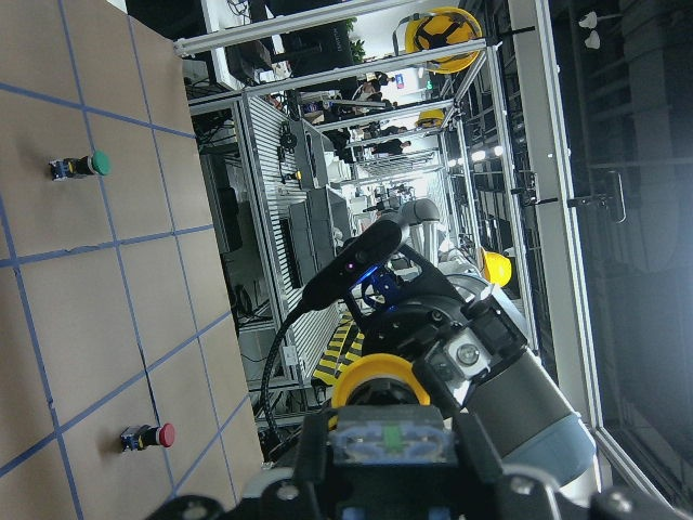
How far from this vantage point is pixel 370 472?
0.411ft

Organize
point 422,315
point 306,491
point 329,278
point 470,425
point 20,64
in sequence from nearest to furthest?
point 306,491 → point 470,425 → point 422,315 → point 329,278 → point 20,64

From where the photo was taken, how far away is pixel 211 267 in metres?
1.251

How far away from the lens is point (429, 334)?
286 millimetres

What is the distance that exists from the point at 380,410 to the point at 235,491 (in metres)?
1.157

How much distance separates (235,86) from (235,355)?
118.9 centimetres

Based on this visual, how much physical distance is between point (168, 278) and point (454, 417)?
38.54 inches

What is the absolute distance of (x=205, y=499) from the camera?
0.353 ft

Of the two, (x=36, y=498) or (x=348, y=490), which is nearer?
(x=348, y=490)

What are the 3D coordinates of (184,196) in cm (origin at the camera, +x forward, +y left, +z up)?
(117.2, 39.4, 14.7)

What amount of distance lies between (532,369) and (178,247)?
86.5 cm

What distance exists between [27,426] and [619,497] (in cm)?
70.9

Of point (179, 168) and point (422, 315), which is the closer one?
point (422, 315)

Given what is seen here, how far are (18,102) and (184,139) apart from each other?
1.718 feet

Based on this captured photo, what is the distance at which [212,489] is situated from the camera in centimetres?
106.2

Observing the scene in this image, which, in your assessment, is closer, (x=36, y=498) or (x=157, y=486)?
(x=36, y=498)

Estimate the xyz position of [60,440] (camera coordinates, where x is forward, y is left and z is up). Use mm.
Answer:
(671, 392, -240)

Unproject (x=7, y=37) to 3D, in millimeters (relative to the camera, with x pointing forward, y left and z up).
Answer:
(703, 486, 311)

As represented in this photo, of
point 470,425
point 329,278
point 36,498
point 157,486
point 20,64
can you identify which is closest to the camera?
point 470,425

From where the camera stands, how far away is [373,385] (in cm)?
21.1

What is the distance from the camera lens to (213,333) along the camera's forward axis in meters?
1.201

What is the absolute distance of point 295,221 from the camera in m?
2.048

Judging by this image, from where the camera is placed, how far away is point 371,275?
13.34 inches
